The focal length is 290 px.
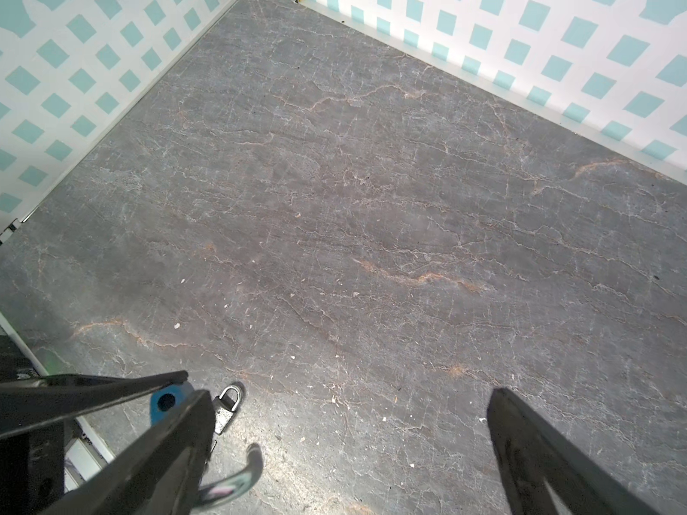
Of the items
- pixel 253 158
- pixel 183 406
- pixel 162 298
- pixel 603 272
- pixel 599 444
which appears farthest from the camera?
pixel 253 158

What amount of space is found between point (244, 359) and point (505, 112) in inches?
20.29

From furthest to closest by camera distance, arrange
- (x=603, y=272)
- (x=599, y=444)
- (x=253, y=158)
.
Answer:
1. (x=253, y=158)
2. (x=603, y=272)
3. (x=599, y=444)

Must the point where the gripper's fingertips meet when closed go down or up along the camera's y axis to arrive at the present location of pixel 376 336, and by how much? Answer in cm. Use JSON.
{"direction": "down", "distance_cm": 4.8}

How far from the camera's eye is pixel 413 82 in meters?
0.47

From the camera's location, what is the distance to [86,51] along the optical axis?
502 mm

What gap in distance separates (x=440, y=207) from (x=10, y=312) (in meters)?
0.66

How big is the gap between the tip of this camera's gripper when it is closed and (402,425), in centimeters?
29.6

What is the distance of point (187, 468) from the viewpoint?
8.6 cm

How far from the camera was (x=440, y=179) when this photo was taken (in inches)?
16.61

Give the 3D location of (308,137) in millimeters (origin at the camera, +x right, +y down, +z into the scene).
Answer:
(-56, -184, 469)

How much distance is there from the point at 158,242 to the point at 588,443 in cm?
61.3

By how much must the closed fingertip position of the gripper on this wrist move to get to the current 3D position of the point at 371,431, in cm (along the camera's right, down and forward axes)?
(3.2, 14.6, 25.4)

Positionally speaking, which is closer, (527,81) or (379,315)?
(379,315)

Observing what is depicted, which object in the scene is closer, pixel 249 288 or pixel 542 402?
pixel 542 402

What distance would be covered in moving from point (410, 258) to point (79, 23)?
25.54 inches

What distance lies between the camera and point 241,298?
0.41 metres

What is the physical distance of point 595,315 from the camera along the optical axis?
0.35 metres

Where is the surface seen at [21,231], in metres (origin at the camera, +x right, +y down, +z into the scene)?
(-0.531, -0.040, 0.490)

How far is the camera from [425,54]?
51.0 centimetres

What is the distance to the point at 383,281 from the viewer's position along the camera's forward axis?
394 mm

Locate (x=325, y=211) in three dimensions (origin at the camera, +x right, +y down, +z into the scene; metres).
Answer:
(-0.027, -0.065, 0.431)

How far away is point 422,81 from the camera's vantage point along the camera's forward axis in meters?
0.47

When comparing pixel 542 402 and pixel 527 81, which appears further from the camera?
pixel 527 81

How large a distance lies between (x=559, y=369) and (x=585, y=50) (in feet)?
1.28

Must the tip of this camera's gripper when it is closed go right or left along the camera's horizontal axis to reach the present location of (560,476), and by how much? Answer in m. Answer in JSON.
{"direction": "right", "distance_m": 0.047}

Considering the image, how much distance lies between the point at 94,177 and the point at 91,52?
210mm
